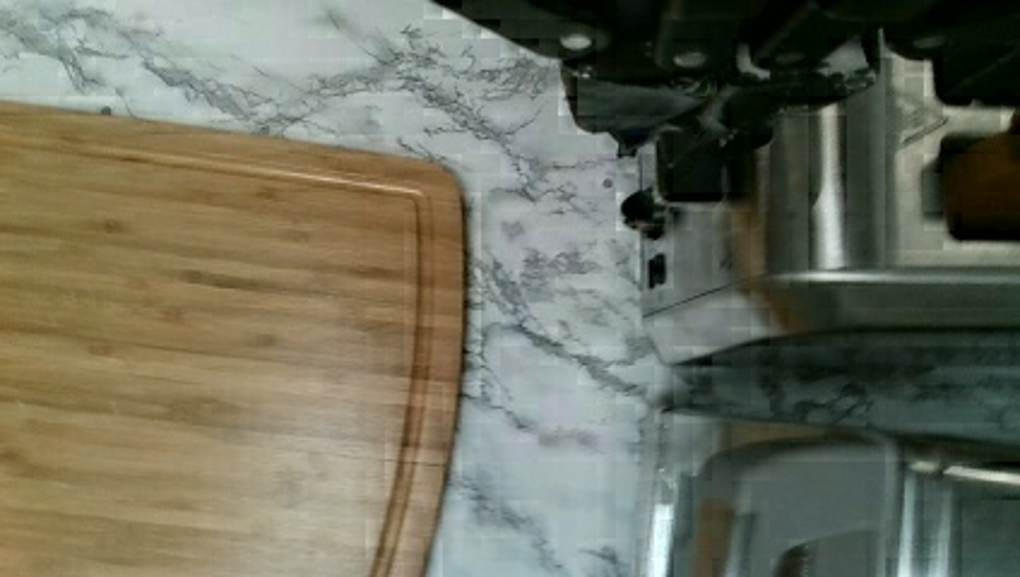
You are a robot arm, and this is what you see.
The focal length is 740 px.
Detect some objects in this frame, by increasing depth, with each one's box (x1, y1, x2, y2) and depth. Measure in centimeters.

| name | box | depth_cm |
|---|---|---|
| metal sink | [640, 411, 1020, 577] | 20.8 |
| silver toaster oven | [642, 55, 1020, 363] | 27.0 |
| wooden cutting board | [0, 103, 462, 577] | 39.7 |

